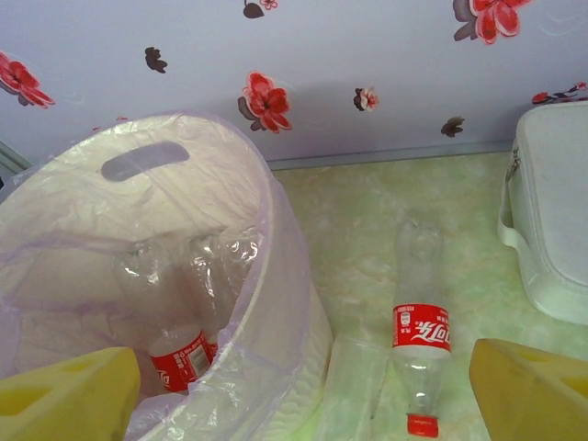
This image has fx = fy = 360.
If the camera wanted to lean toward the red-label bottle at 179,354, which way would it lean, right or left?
left
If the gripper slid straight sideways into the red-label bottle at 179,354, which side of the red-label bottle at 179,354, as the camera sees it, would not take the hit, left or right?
left
